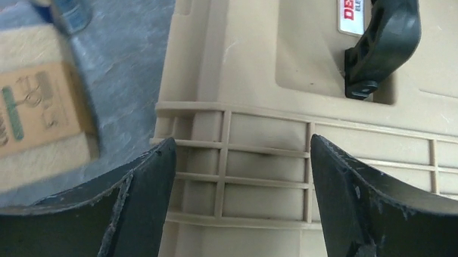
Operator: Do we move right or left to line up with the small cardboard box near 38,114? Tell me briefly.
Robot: left
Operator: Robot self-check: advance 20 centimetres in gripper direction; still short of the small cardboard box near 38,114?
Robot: Nope.
